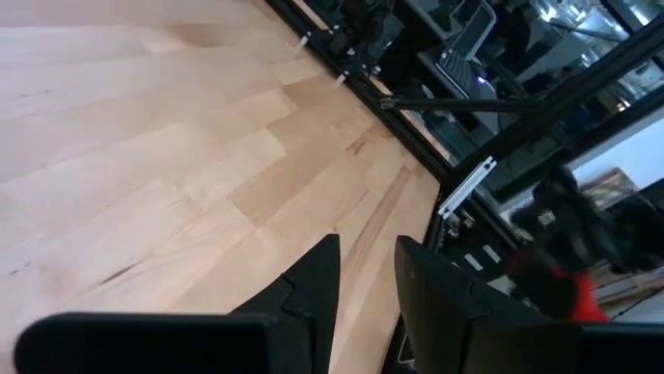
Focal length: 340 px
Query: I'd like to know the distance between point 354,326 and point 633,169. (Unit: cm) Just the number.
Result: 331.5
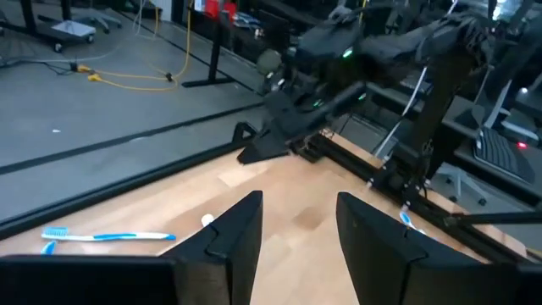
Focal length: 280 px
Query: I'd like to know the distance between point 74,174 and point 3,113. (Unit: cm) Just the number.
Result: 79.9
